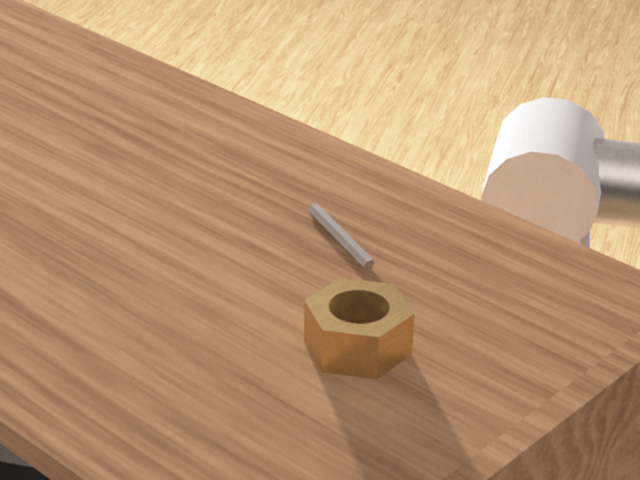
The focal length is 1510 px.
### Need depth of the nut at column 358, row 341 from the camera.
Roughly 487 millimetres

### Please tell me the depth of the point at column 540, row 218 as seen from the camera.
Roughly 992 millimetres

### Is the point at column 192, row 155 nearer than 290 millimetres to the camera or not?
No

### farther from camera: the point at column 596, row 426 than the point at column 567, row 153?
No

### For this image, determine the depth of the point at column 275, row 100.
Roughly 3622 millimetres

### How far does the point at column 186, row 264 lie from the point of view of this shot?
Roughly 552 millimetres

